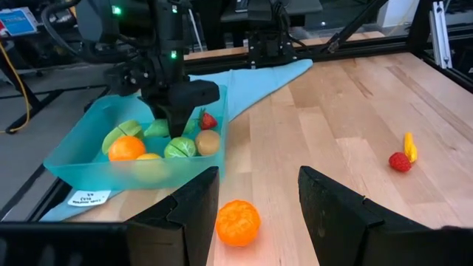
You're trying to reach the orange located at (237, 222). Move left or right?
left
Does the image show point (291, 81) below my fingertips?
no
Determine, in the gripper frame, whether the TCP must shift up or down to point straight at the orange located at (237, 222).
down
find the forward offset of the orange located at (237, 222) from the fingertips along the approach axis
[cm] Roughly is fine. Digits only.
11
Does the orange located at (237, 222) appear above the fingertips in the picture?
no
